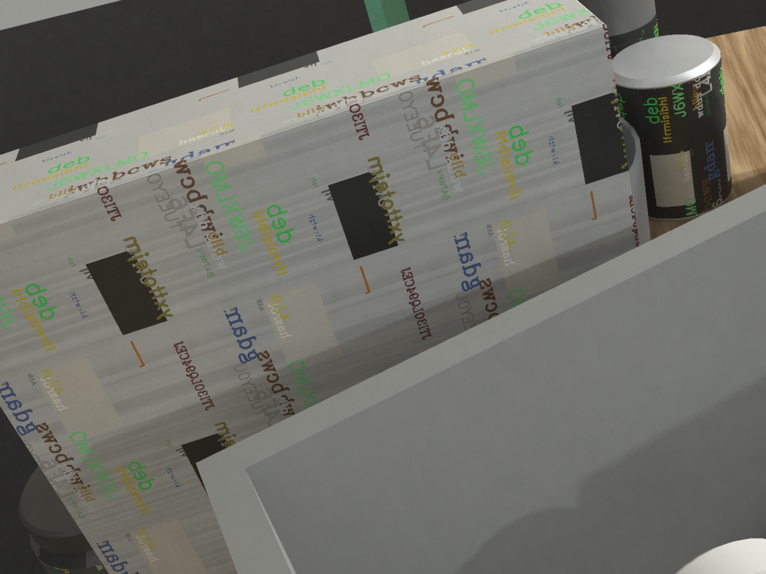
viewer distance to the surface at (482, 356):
0.285 m
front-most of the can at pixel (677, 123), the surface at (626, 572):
the surface at (626, 572)
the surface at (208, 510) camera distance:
0.365 m
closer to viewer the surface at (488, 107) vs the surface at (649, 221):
the surface at (488, 107)
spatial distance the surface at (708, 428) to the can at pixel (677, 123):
0.356 m
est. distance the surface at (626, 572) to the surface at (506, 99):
0.176 m
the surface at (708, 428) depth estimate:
0.337 m
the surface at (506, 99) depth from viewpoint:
0.299 m
